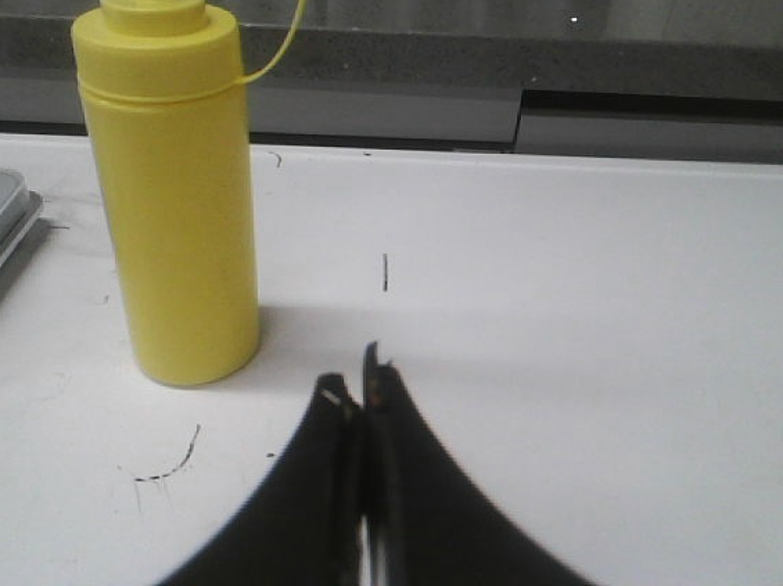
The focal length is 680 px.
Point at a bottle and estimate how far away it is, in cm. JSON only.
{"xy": [155, 51], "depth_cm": 24.7}
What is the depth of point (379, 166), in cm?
51.2
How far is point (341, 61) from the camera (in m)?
0.495
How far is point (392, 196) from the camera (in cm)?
47.8
